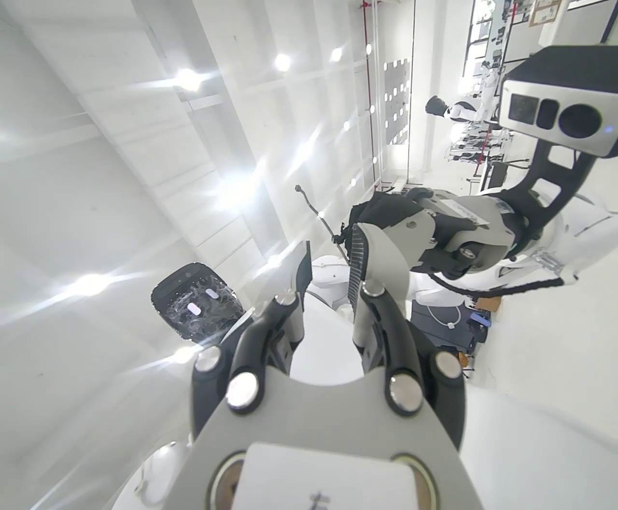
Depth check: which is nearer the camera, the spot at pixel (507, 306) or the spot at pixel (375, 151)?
spot at pixel (507, 306)
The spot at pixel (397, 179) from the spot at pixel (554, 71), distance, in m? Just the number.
7.84
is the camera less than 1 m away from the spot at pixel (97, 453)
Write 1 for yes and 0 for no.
0
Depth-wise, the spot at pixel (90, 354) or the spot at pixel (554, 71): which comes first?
spot at pixel (554, 71)
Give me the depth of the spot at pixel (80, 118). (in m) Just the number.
2.02
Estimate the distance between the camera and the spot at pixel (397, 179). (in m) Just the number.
7.38
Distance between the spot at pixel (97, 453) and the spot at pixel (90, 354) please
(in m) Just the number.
1.36
